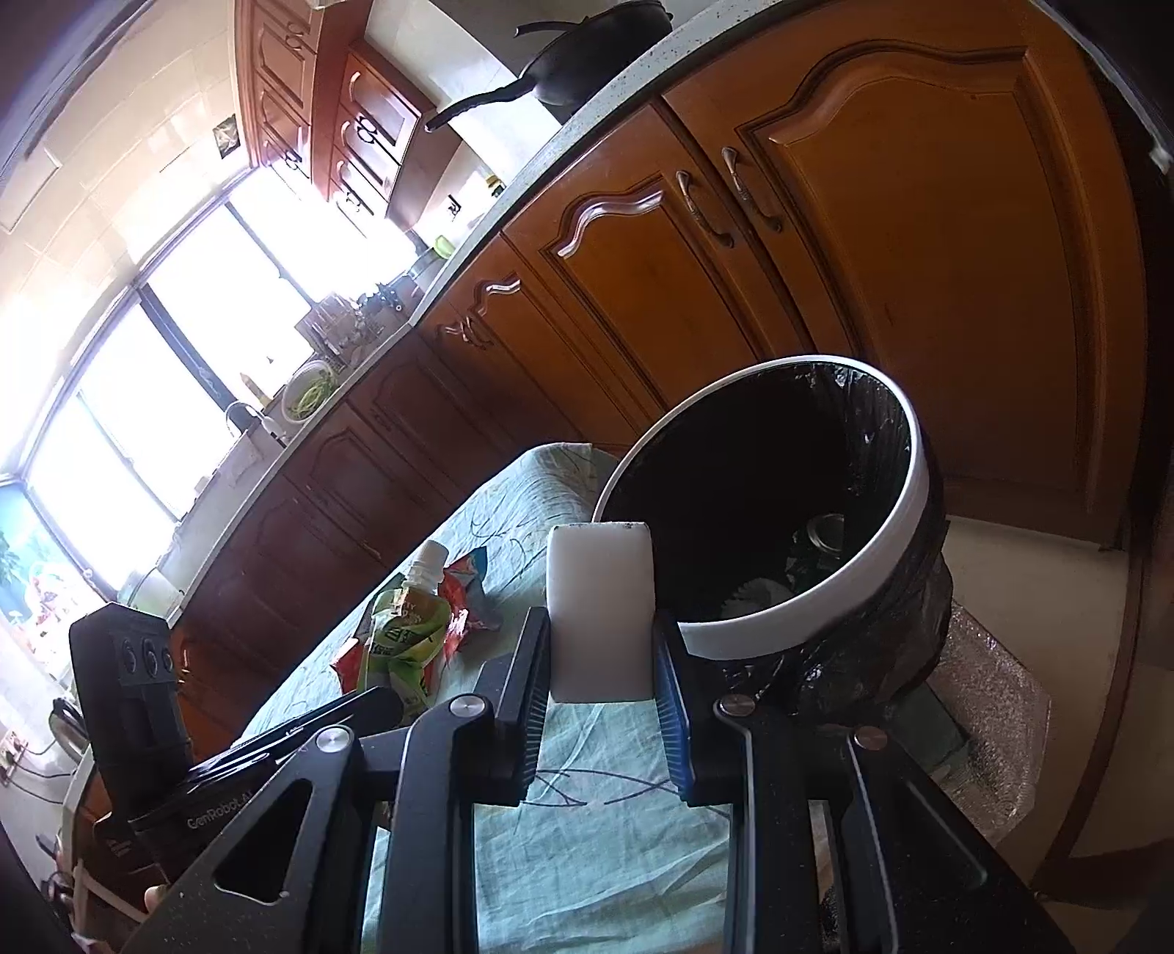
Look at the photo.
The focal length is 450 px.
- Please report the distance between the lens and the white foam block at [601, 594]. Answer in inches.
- I'd say 4.5 in.
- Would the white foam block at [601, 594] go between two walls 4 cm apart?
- Yes.
